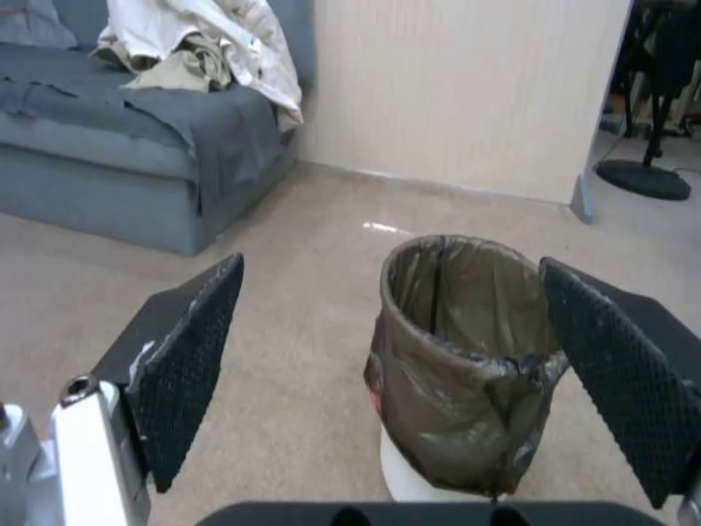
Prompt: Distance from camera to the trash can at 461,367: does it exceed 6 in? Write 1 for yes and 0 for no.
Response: 1

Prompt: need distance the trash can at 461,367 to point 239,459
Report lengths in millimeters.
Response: 372 mm

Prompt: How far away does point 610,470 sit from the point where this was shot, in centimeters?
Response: 58.0 cm

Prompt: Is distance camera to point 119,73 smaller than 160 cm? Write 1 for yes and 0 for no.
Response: 1

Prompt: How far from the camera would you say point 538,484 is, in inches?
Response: 21.8 in

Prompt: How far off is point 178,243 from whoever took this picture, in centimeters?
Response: 95.3 cm

